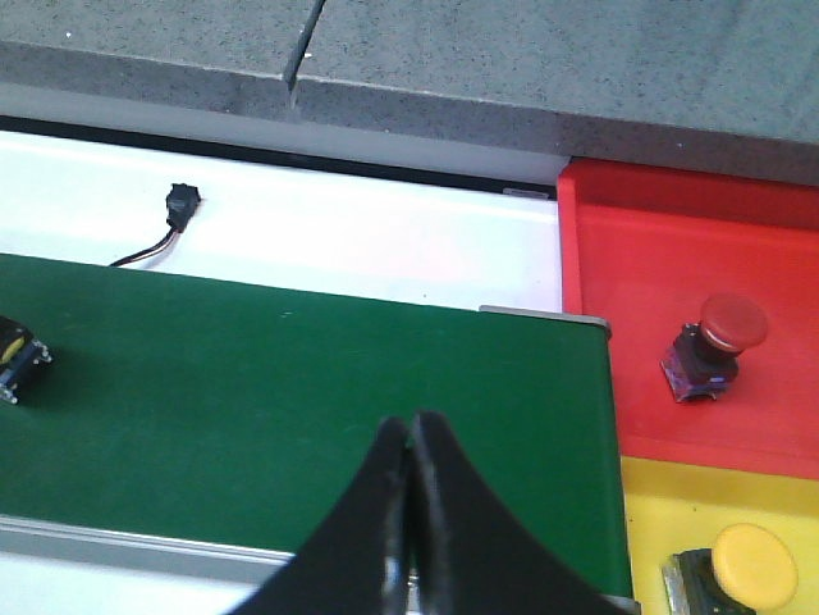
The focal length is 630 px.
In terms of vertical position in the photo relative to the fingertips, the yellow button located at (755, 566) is further down.
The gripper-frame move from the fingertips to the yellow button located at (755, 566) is 15.4 centimetres to the right, 14.6 centimetres down and 12.9 centimetres forward.
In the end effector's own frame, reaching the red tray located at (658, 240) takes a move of 19.8 centimetres to the right, 6.9 centimetres down and 39.8 centimetres forward.
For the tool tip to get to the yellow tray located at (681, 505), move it 16.1 centimetres to the right, 18.2 centimetres down and 21.6 centimetres forward.
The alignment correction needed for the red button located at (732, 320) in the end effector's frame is 18.6 centimetres to the right and 7.4 centimetres down.
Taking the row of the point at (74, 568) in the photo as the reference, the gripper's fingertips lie above it.
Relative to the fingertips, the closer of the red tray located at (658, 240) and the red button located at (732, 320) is the red button.
